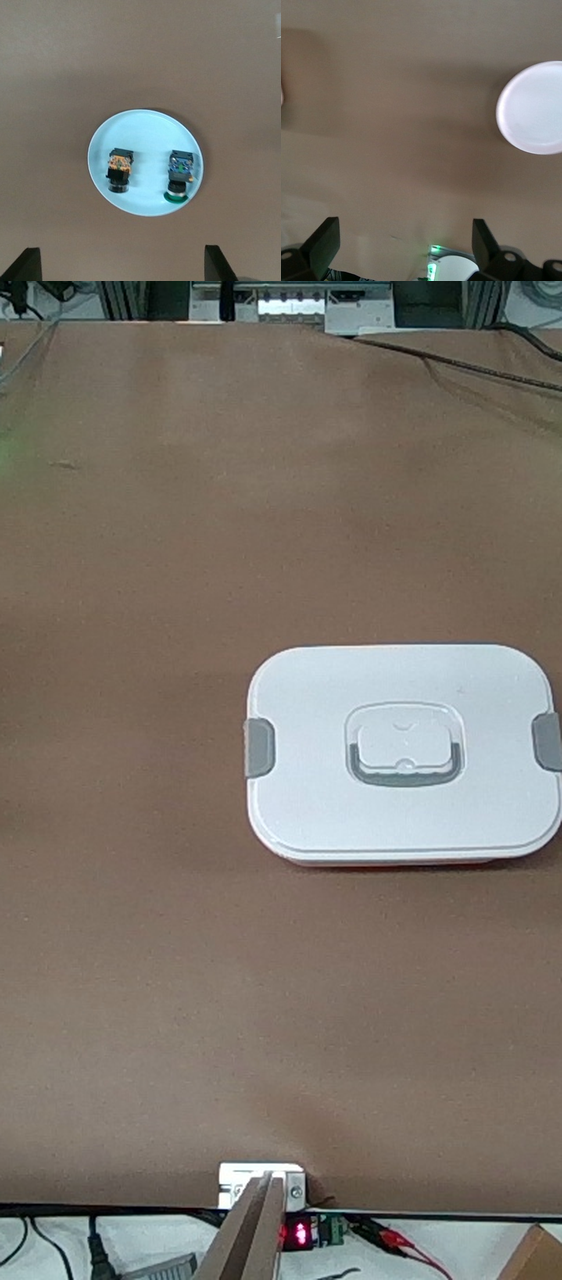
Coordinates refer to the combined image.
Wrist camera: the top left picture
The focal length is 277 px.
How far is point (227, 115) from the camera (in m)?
0.403
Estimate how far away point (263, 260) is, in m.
0.480
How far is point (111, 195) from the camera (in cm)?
47.7
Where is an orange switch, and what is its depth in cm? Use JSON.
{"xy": [119, 170], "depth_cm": 43.5}
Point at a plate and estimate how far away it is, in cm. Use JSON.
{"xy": [145, 125], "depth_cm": 43.0}
